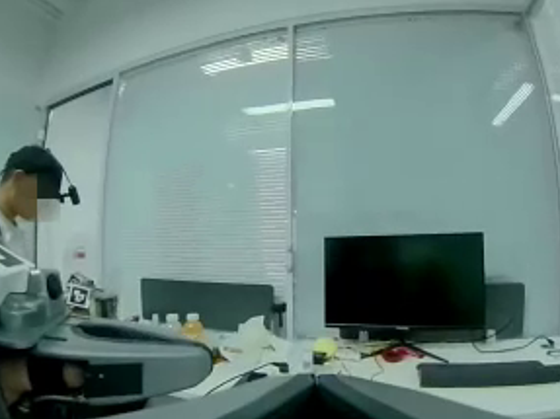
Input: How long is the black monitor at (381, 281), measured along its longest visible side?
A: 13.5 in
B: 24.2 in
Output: B
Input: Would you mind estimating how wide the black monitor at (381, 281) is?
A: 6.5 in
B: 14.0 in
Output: B
